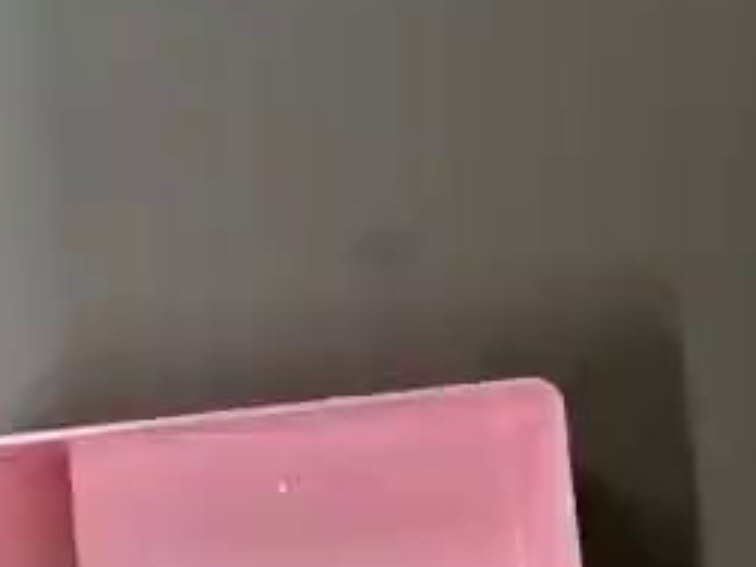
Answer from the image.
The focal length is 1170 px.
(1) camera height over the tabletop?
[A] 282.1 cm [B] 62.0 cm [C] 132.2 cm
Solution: B
